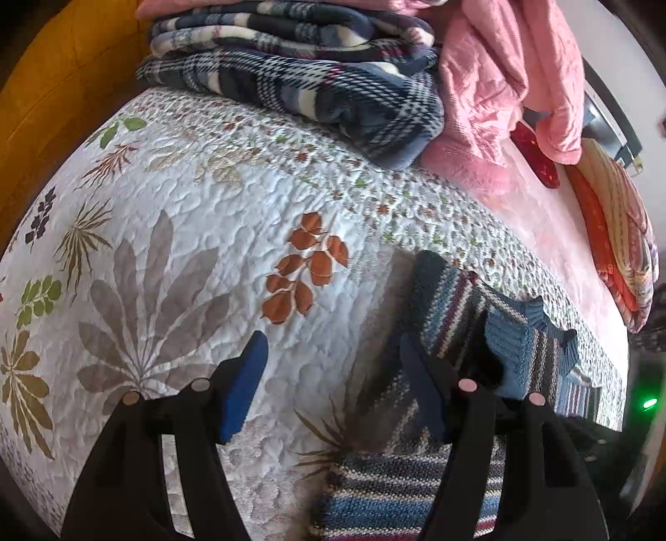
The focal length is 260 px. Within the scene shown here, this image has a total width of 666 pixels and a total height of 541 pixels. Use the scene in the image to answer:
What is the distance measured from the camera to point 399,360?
186mm

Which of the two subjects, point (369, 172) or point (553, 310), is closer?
point (369, 172)

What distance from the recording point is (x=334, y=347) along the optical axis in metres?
0.190

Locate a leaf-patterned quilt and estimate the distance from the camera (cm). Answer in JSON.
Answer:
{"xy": [187, 207], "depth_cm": 19.7}

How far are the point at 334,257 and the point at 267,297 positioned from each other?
6.5 cm

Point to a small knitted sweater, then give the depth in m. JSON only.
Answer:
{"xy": [453, 307], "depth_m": 0.213}

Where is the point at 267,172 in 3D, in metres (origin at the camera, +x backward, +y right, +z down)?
(-0.229, -0.066, -0.099)

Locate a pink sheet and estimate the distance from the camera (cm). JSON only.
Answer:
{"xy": [541, 216], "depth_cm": 39.9}

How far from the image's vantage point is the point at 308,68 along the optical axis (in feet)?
0.651

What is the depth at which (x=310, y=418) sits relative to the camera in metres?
0.167

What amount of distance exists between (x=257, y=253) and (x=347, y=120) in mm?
166

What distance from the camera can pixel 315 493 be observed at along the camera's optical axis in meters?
0.143

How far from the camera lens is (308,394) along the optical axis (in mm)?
173

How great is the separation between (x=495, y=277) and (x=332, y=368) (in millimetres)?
224

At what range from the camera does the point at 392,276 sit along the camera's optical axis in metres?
0.228

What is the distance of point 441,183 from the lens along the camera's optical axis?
304mm

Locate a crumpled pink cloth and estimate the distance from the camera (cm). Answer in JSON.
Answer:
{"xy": [499, 83], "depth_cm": 22.2}

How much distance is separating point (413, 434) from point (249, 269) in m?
0.186

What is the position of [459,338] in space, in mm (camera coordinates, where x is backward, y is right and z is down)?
(-207, 113, 58)

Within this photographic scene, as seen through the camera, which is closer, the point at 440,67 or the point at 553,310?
the point at 440,67

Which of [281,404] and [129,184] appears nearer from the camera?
[281,404]
